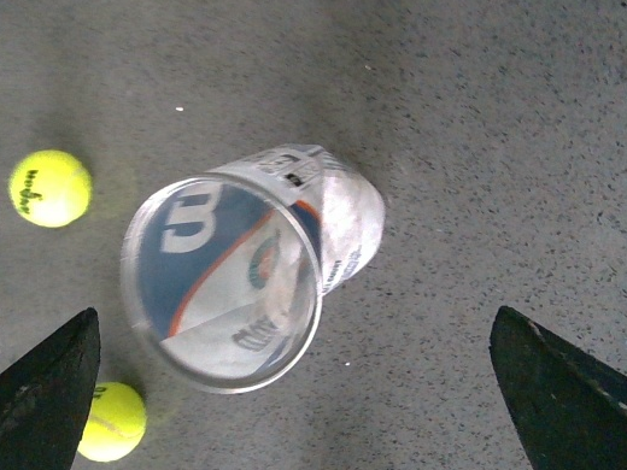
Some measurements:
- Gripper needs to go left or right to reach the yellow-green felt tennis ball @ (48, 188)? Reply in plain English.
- The yellow-green felt tennis ball @ (48, 188) lies to the gripper's left.
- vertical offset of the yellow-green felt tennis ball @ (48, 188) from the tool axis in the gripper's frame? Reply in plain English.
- In gripper coordinates, the vertical correction needed to align with the yellow-green felt tennis ball @ (48, 188) is 11 cm down.
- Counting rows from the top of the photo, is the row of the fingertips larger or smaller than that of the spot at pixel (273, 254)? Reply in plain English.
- The row number is larger for the fingertips.
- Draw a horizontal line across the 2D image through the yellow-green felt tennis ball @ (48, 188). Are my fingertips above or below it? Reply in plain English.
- In the 2D image, the fingertips are below the yellow-green felt tennis ball @ (48, 188).
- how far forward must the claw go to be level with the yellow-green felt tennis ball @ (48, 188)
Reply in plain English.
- The approach-axis offset between the TCP and the yellow-green felt tennis ball @ (48, 188) is 29 cm.
